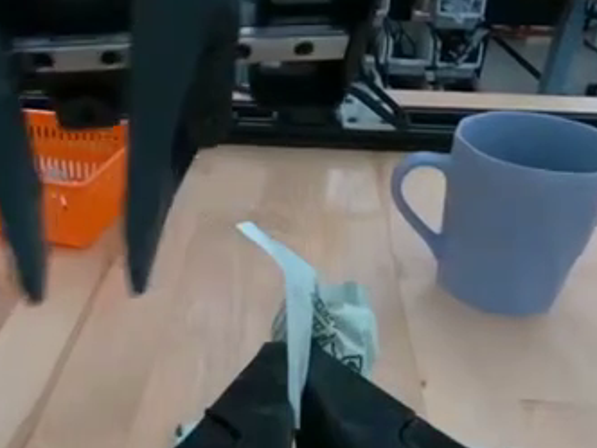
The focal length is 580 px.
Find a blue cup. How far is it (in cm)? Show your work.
Pixel: (502, 261)
Opposite edges: (447, 291), (538, 113)
Apparent span = sqrt((538 - 447)^2 + (291 - 113)^2) = 200 px
True span: about 11.6 cm
Distance = focal length * true span / apparent span = 580 * 11.6 / 200 = 33.6 cm
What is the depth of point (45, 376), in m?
0.304
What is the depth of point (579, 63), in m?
3.338
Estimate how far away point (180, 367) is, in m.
0.310
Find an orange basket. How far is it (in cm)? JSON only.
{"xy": [81, 153], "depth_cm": 47.1}
